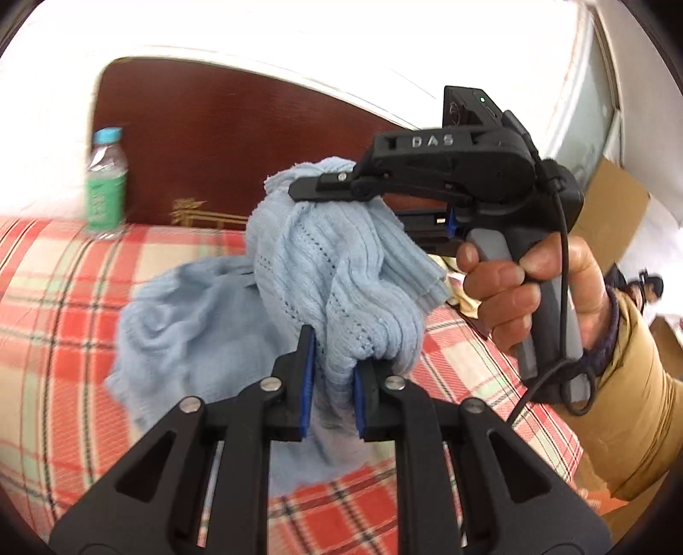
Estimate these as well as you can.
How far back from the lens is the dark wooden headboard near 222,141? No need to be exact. 29 cm.
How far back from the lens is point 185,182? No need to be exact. 31 cm.
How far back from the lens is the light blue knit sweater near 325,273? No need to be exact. 12 cm.
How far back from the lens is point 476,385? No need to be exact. 30 cm.
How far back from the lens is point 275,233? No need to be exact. 13 cm.
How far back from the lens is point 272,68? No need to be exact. 28 cm.
